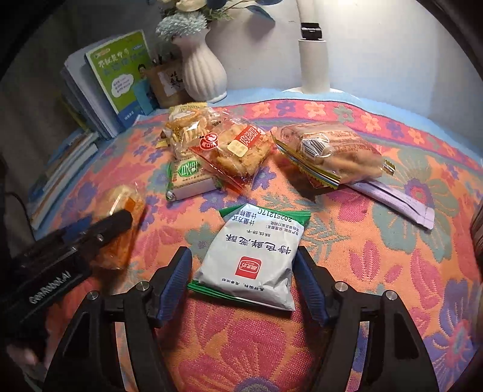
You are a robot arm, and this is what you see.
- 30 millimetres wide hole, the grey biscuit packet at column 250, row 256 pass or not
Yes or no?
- no
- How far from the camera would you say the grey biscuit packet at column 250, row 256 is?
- 10.6 centimetres
